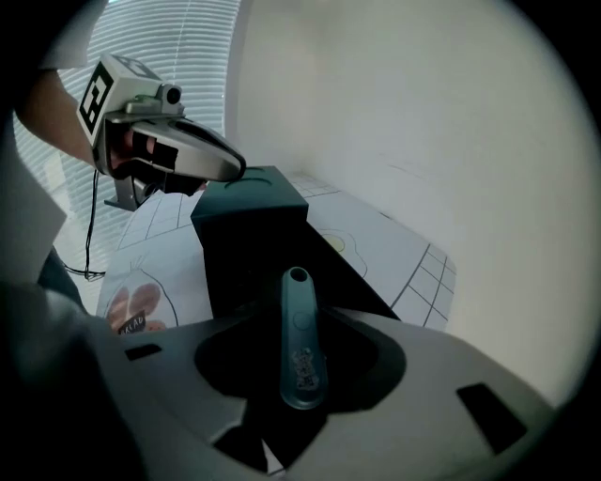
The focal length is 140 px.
camera range to the black box at (x=249, y=239): 18 centimetres
line length the black box at (x=249, y=239) to the teal utility knife at (x=299, y=337): 13 centimetres
additional distance the surface at (x=212, y=197) beyond the teal utility knife at (x=299, y=337): 9 centimetres
closer to viewer the surface at (x=247, y=121) vs the surface at (x=396, y=230): the surface at (x=396, y=230)
